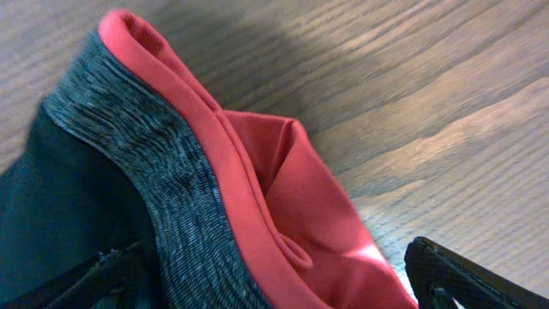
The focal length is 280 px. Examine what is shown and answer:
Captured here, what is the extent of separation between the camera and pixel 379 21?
0.509 ft

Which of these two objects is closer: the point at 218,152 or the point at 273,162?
the point at 218,152

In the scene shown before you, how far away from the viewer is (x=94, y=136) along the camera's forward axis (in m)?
0.102

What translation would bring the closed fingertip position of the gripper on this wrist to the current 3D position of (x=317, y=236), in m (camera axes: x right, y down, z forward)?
(0.021, 0.007, 0.042)

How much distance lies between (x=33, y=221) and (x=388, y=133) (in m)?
0.169

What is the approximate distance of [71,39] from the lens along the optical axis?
0.500 feet

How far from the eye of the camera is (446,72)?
0.508ft

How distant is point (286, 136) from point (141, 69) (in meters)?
0.067

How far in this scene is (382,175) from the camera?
0.153 meters

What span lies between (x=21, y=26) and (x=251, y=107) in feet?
0.441

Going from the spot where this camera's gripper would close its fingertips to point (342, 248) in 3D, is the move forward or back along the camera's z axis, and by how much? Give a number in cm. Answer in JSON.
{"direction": "forward", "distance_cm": 4.3}

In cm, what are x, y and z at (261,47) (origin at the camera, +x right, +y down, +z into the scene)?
(-0.9, -5.9, 15.4)

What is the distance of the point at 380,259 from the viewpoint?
13.8cm

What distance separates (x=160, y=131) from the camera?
0.098 metres

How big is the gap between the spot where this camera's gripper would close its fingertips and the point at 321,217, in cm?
4.8

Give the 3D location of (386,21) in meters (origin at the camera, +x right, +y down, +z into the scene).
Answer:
(0.062, -0.075, 0.155)

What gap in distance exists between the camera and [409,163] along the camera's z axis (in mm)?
154

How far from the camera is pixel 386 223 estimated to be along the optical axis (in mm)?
153

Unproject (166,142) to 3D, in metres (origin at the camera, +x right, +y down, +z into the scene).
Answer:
(-0.039, -0.005, 0.099)

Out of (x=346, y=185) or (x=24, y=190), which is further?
(x=346, y=185)

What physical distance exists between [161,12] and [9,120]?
4.03 inches

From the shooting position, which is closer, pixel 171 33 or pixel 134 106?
pixel 134 106

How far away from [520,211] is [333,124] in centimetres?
11.6

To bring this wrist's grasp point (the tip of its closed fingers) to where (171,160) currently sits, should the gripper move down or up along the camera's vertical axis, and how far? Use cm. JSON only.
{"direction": "up", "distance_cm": 3.2}

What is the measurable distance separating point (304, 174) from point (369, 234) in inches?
1.87
